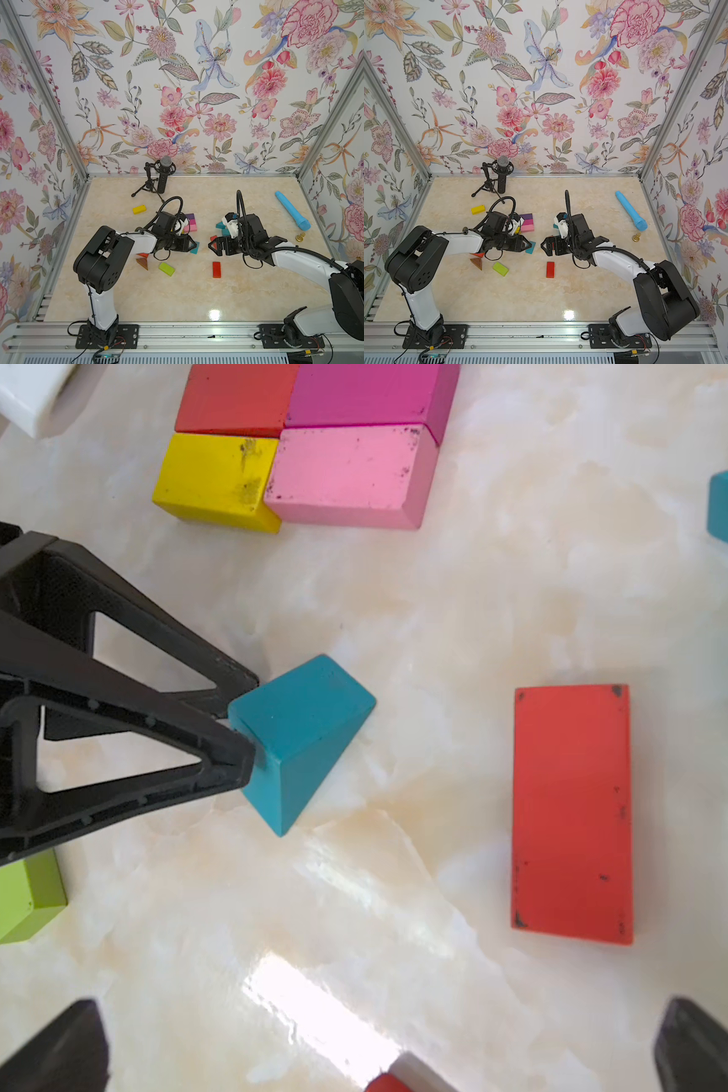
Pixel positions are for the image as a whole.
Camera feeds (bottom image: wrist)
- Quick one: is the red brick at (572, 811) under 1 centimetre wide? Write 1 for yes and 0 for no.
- 0
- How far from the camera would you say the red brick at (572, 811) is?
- 0.146 metres.
